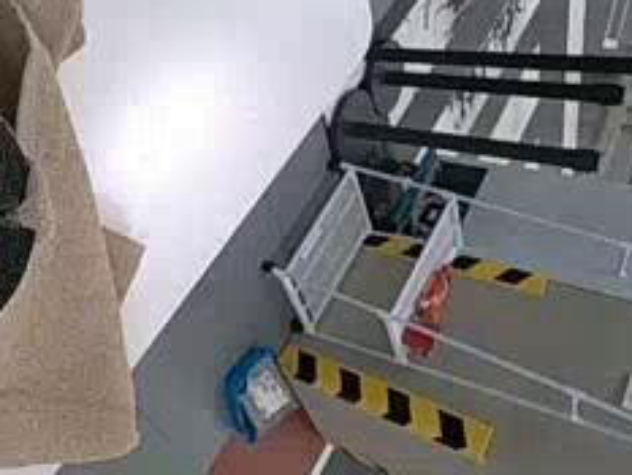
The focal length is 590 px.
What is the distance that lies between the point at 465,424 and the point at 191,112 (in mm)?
1811

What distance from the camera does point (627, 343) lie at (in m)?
2.081

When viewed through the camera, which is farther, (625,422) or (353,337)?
(353,337)

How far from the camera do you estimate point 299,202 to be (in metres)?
2.221

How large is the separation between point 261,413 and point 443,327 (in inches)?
29.04

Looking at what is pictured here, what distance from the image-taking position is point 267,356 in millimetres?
2114

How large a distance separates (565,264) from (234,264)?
1.246m

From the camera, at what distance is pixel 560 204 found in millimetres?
2542

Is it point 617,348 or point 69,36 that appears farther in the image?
point 617,348

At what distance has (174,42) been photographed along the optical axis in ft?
1.425

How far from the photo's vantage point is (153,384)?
68.03 inches

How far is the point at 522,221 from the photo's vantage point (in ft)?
8.224

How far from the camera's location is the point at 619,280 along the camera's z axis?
2235 millimetres

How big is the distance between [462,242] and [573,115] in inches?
173.78

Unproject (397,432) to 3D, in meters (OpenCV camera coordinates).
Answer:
(0.281, 0.698, 2.197)

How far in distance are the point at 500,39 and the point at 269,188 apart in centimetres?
224.7

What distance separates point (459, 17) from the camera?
3.031 metres

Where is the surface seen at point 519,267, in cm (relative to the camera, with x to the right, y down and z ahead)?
(76.2, 11.1, 237.6)

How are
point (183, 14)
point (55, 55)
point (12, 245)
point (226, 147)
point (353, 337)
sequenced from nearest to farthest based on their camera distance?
point (12, 245), point (55, 55), point (183, 14), point (226, 147), point (353, 337)

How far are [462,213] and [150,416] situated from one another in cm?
154.3

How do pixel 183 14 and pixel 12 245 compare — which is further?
pixel 183 14

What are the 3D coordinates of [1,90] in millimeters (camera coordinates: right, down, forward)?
(-155, -72, 268)

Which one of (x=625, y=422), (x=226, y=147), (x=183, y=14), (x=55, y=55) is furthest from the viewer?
(x=625, y=422)
